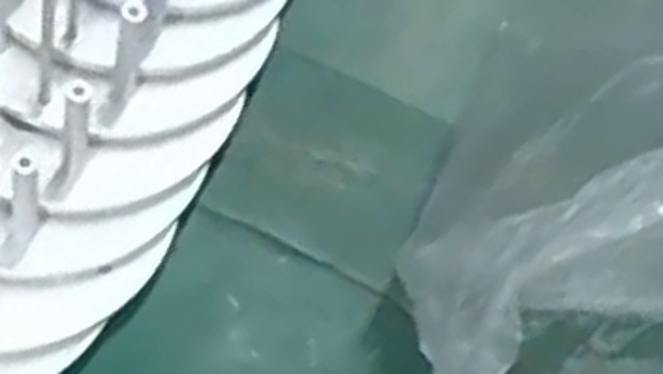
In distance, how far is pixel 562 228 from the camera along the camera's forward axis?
175mm

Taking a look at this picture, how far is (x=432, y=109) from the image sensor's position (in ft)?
0.76

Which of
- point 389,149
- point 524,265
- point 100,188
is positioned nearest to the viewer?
point 524,265

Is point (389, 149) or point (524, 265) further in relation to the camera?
point (389, 149)

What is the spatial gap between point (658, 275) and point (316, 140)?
0.228 ft

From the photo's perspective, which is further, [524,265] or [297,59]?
[297,59]

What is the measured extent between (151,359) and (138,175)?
0.03 m

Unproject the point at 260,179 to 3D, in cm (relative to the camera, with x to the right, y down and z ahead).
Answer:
(-1.3, -0.1, 22.5)

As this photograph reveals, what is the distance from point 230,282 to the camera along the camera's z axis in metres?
0.22

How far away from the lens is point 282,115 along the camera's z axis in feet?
0.75

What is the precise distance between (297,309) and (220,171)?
2.9 cm

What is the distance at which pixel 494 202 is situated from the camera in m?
0.18

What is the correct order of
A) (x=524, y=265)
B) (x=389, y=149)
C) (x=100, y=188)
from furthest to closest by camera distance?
(x=389, y=149) → (x=100, y=188) → (x=524, y=265)

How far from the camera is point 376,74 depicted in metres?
0.23

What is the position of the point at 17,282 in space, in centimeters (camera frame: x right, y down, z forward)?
(-5.2, 1.6, 20.2)

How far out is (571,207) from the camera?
176mm

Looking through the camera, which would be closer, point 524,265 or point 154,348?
point 524,265

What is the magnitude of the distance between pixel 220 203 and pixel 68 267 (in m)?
0.03

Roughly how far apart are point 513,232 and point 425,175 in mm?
51

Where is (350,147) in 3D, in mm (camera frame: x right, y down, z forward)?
(3, -7, 228)

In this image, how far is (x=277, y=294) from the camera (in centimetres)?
21.8

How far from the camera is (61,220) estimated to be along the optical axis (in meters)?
0.20
